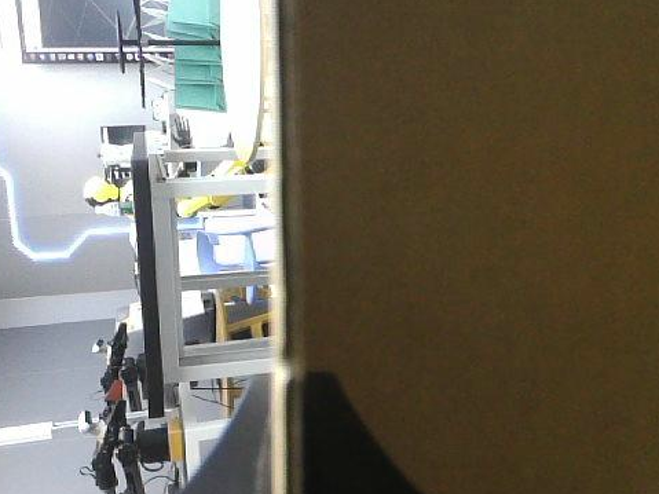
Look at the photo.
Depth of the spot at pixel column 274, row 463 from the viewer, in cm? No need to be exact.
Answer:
9 cm.
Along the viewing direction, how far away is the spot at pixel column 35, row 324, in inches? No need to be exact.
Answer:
205 in.
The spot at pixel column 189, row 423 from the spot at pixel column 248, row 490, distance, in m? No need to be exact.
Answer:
2.06 m.
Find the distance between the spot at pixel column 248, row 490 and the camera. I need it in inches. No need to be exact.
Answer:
3 in.
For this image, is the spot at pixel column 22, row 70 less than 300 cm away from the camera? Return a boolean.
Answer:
False
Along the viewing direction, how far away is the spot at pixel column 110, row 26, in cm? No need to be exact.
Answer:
493 cm.
